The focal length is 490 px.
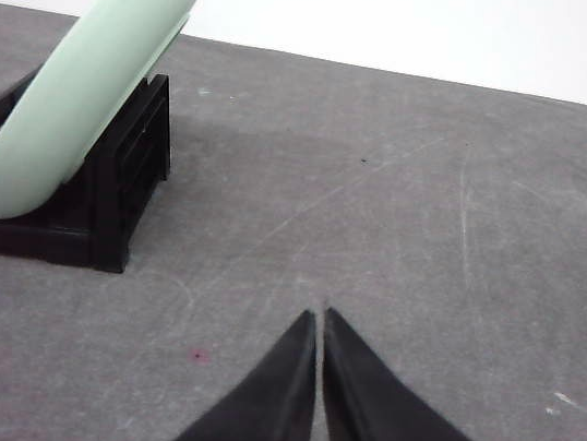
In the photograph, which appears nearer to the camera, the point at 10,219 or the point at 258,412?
the point at 258,412

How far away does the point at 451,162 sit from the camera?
48.0cm

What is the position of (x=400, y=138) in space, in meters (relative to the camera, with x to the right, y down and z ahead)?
(0.112, -0.086, 0.508)

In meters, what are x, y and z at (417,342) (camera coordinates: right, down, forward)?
(0.070, 0.069, 0.279)

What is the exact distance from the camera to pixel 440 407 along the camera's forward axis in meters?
0.25

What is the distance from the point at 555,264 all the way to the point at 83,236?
1.054 ft

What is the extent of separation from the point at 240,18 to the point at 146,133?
0.42 metres

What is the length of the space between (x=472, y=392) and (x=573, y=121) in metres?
0.52

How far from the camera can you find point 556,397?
10.21 inches

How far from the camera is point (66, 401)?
0.737 feet

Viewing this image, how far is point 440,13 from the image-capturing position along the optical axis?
643 mm

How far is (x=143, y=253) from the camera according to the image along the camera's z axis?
311mm

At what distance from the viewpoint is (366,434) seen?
2.79 inches

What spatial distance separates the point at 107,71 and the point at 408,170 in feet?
0.99

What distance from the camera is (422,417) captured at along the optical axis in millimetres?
75

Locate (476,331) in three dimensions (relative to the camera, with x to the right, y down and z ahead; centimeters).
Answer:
(10.9, 6.6, 29.2)

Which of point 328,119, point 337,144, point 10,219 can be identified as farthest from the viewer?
point 328,119

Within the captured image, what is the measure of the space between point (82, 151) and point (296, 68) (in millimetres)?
453

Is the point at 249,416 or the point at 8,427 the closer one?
the point at 249,416

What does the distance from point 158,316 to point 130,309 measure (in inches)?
0.62

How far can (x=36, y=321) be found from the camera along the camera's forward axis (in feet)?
0.85

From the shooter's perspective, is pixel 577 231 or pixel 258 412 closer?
pixel 258 412

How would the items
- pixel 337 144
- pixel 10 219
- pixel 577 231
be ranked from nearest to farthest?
pixel 10 219 < pixel 577 231 < pixel 337 144
